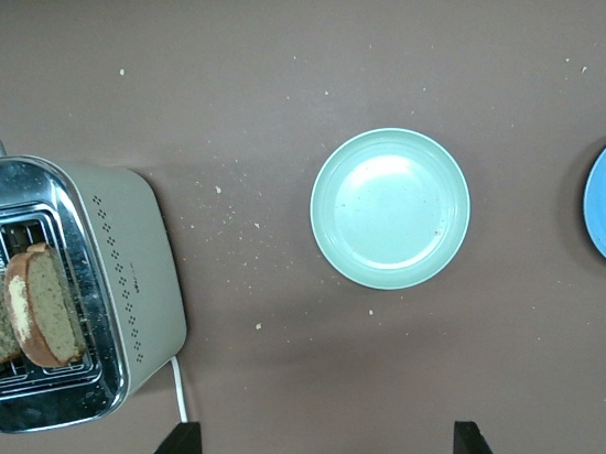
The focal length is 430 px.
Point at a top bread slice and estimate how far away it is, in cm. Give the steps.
Location: (38, 298)
Endpoints: (25, 253), (57, 366)
Apparent size = sqrt((57 - 25)^2 + (366 - 253)^2) = 117 px
Actual size: about 9.6 cm
Distance from the camera = focal length * actual size / apparent size = 430 * 9.6 / 117 = 35.3 cm
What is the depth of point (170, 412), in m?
0.581
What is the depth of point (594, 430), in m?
0.608
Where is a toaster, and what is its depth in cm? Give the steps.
Location: (96, 214)
Endpoints: (93, 165), (93, 419)
Apparent size = 419 - 165 = 254 px
Actual size: about 24.3 cm
Distance from the camera = focal length * actual size / apparent size = 430 * 24.3 / 254 = 41.1 cm
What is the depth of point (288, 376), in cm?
57.9
